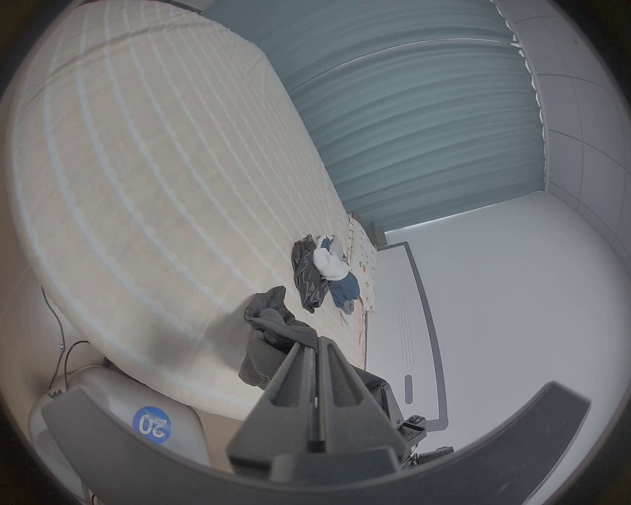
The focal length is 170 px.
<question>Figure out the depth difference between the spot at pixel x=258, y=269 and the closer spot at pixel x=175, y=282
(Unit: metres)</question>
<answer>0.179 meters.</answer>
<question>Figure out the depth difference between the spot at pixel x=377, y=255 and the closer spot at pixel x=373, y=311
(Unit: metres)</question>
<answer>0.437 meters.</answer>
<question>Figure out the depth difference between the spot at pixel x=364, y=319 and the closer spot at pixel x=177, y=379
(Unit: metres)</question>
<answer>0.922 meters.</answer>
